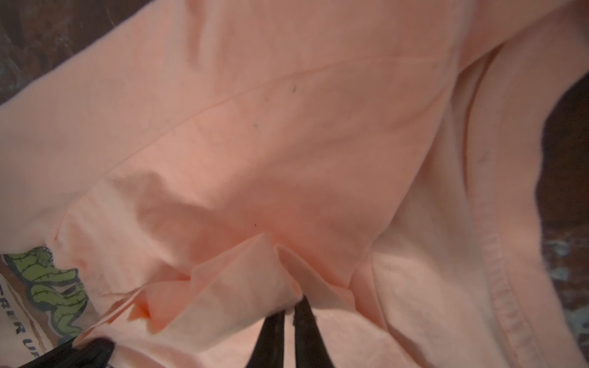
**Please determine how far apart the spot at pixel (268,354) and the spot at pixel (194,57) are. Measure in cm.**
approximately 11.9 centimeters

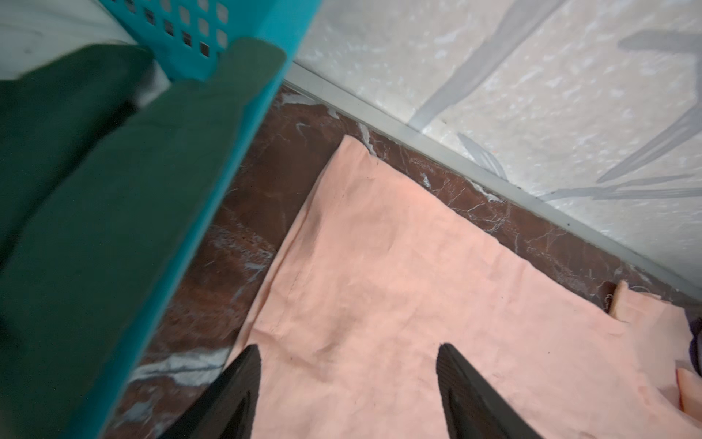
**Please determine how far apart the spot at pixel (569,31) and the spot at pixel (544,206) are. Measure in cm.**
approximately 22.4 centimeters

